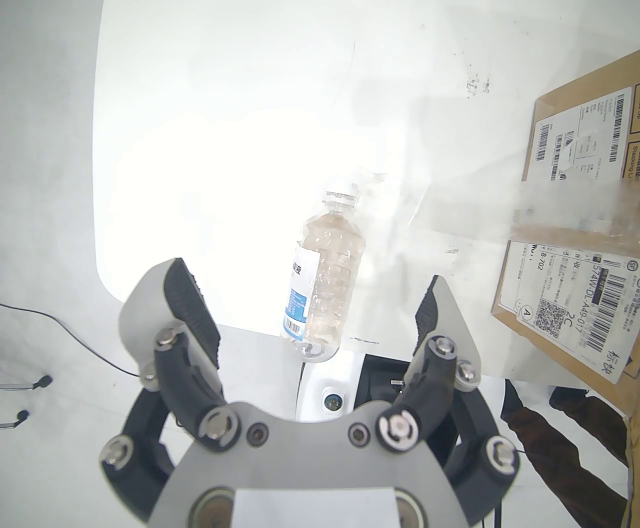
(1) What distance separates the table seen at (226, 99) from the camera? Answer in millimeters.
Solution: 244
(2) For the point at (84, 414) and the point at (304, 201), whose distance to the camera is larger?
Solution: point at (84, 414)
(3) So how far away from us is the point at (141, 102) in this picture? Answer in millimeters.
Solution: 251
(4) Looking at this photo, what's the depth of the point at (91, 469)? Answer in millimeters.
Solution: 1256
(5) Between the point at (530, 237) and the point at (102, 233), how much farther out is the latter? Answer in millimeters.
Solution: 67
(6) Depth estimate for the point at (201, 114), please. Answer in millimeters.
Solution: 250
